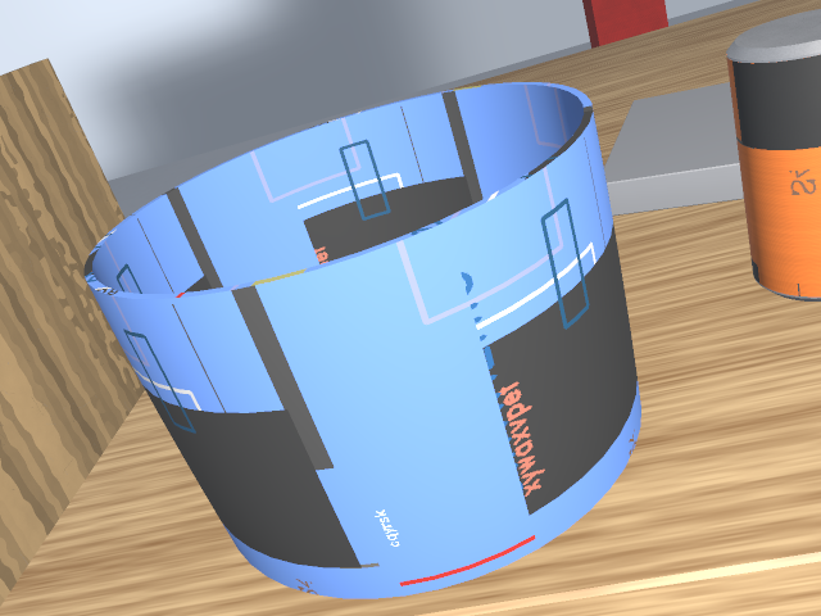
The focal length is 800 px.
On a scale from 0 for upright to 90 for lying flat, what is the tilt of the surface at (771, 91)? 0°
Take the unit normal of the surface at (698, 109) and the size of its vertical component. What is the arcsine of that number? 90°
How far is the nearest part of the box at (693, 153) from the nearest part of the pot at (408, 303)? 5.3 inches
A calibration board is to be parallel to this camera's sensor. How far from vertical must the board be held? 25°
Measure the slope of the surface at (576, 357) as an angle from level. 88°
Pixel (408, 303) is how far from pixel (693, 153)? 14.2 inches
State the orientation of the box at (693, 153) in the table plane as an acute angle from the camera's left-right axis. 68°
